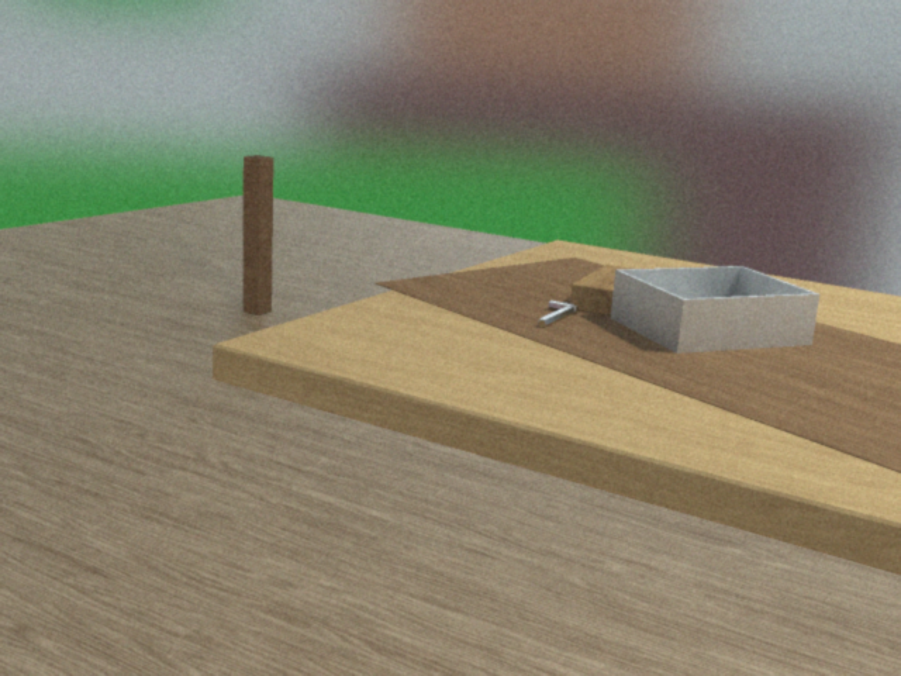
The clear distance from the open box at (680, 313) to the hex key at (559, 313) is 1.1 inches.
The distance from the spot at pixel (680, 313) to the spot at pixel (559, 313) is 4.6 inches.
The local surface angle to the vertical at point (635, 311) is 0 deg.
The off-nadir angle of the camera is 74 deg.
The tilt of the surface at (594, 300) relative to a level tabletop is 90 deg.
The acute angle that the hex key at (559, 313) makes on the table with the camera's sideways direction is 59 deg.
